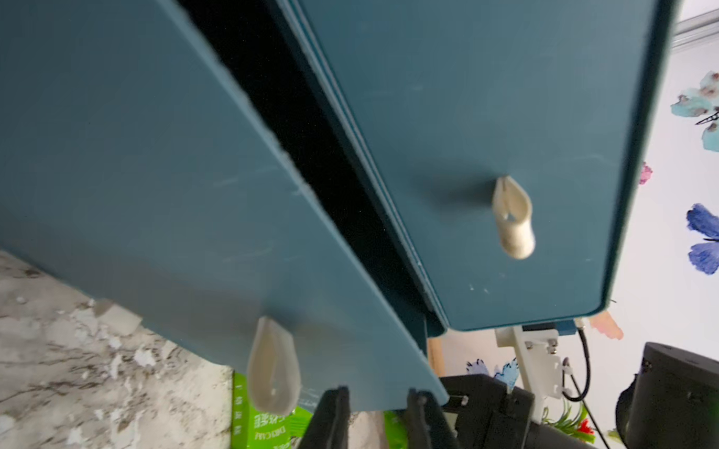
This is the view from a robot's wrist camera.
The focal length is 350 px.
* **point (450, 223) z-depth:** 11.8 cm
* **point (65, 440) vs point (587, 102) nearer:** point (587, 102)
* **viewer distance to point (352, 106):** 8.6 cm
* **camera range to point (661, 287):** 51.9 cm
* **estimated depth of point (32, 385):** 15.0 cm
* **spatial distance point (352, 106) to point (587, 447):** 23.9 cm
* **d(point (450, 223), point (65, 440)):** 17.9 cm
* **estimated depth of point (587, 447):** 20.9 cm
